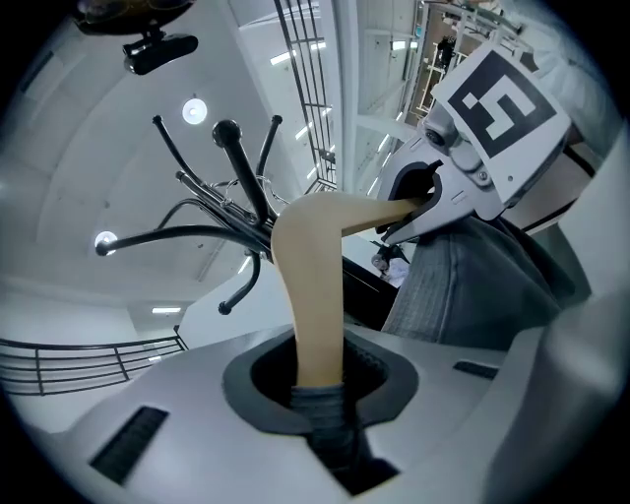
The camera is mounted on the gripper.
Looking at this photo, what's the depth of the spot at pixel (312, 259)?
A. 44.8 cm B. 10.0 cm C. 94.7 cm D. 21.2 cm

B

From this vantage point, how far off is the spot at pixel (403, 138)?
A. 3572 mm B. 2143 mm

B

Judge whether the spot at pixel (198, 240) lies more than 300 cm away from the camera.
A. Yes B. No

A

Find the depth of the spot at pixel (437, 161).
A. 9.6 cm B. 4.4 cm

A

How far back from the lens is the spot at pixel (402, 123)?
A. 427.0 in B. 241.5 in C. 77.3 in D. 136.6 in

C

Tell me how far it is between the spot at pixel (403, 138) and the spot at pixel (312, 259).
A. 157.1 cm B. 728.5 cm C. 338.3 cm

C

